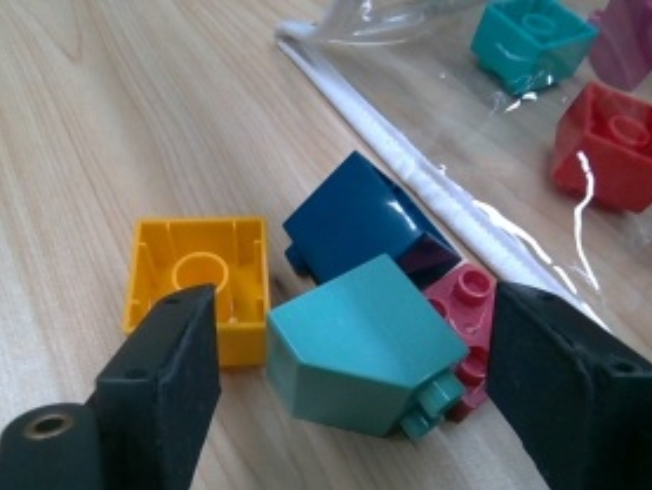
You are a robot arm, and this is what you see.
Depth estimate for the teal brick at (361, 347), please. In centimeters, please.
10.3 cm
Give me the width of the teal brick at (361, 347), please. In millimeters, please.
41 mm
